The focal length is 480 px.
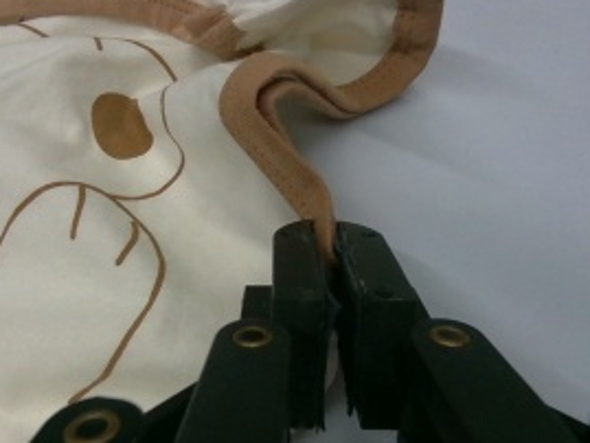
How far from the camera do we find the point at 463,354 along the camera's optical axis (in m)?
0.07

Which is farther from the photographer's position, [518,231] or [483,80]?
[483,80]

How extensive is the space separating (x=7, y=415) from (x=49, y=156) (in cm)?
7.9

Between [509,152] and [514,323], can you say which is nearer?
[514,323]

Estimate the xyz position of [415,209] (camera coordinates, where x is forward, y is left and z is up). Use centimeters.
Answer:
(12.6, -3.1, 0.3)

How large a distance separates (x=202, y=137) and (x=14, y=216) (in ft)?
0.18

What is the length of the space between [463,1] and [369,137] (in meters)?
0.07

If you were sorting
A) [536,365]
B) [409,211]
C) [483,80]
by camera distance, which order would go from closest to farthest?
[536,365], [409,211], [483,80]

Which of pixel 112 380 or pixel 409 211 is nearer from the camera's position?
pixel 112 380

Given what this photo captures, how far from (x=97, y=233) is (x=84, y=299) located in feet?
0.06

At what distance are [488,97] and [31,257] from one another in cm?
13.5

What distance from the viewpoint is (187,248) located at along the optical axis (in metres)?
0.12

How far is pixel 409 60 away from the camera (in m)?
0.14

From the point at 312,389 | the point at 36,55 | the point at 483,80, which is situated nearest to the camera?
the point at 312,389

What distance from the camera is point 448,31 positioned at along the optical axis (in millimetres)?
157

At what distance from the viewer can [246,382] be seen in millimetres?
60

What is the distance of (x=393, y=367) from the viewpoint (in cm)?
7.5

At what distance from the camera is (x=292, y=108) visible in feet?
0.45

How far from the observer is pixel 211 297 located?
106 millimetres

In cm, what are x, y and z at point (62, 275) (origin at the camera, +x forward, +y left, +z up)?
(11.6, 5.8, -1.3)

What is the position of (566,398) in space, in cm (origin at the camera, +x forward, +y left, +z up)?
(10.1, -5.8, -3.7)

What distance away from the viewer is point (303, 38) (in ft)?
0.51

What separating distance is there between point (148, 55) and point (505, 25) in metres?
0.12
